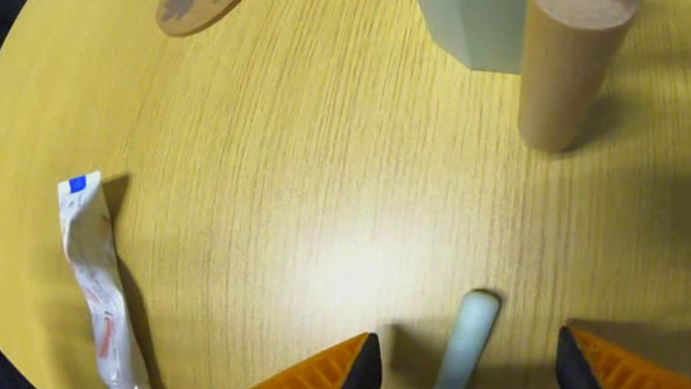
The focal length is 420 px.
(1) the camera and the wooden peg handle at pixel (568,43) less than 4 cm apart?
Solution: no
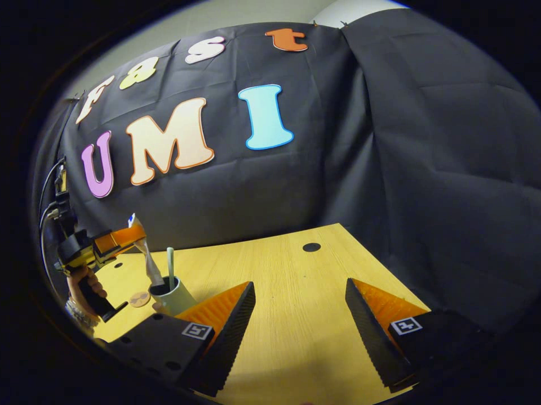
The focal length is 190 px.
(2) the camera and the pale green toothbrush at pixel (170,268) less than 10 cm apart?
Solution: no
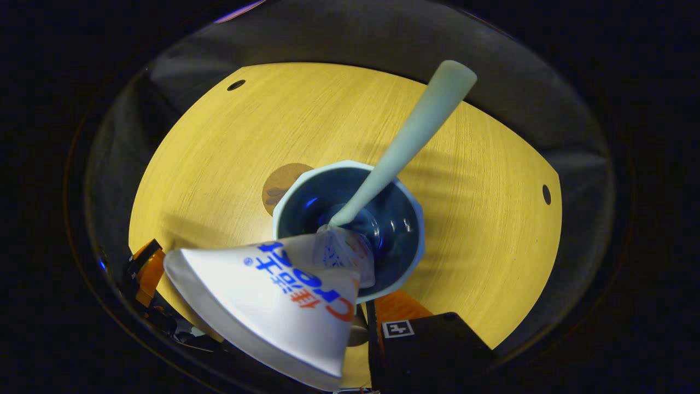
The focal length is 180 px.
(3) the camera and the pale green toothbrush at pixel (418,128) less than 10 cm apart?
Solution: yes
